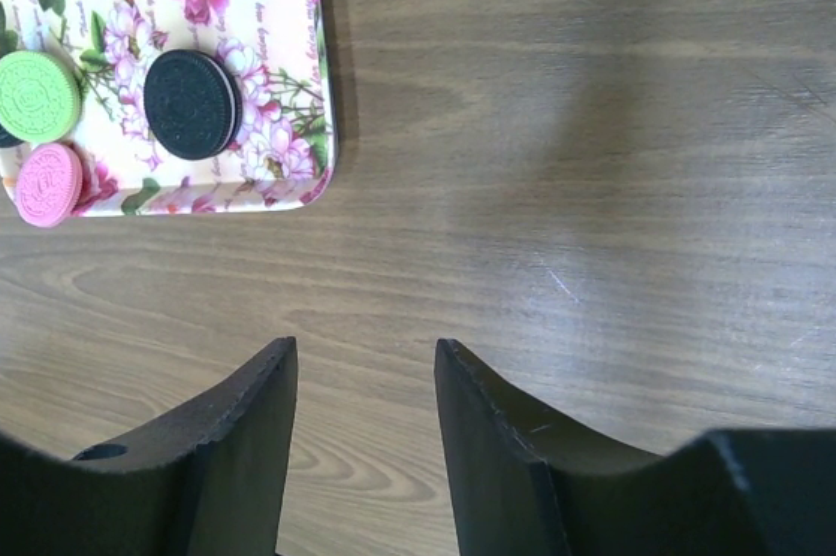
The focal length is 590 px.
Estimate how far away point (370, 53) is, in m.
0.219
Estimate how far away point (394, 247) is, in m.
0.237
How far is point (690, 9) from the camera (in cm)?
17.0
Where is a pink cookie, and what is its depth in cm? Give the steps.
Location: (50, 177)
Edges: (48, 144), (48, 226)
Span in the image = 226 - 144 = 82 px
True span: about 4.3 cm
Depth = focal length * true span / span in the image = 590 * 4.3 / 82 = 30.9 cm
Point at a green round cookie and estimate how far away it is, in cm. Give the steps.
Location: (33, 93)
Edges: (34, 53), (34, 142)
Span in the image = 142 - 53 = 89 px
True span: about 4.3 cm
Depth = focal length * true span / span in the image = 590 * 4.3 / 89 = 28.5 cm
